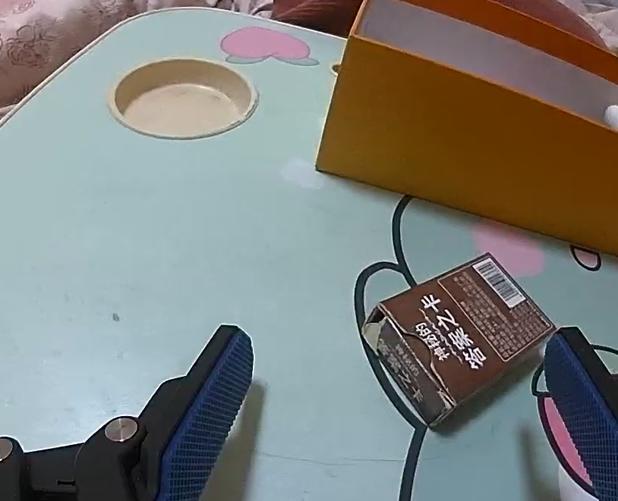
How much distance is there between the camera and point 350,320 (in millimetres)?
160

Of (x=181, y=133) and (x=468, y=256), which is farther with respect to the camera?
(x=181, y=133)

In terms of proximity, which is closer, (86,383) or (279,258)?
(86,383)

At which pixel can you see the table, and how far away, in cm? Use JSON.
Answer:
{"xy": [20, 273], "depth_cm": 14.6}

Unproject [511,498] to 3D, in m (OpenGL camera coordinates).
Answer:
(0.059, -0.080, -0.122)

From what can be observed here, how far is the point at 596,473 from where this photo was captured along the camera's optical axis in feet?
0.242

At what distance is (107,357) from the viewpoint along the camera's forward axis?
135mm

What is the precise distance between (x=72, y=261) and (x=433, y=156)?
14.9 cm

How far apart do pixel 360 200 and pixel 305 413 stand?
99 mm

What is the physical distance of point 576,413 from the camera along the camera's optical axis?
8.7 centimetres

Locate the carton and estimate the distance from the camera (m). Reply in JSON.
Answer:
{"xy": [458, 341], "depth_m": 0.136}

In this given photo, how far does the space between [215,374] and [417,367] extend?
0.201 ft

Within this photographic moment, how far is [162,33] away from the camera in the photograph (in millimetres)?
271

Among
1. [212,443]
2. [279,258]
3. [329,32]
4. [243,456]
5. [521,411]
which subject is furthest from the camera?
[329,32]

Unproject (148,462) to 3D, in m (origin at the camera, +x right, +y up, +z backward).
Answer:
(-0.030, -0.037, -0.074)

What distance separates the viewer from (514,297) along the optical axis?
0.151 meters

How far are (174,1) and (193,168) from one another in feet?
1.157

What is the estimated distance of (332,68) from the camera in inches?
10.93

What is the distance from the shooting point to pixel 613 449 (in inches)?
2.67
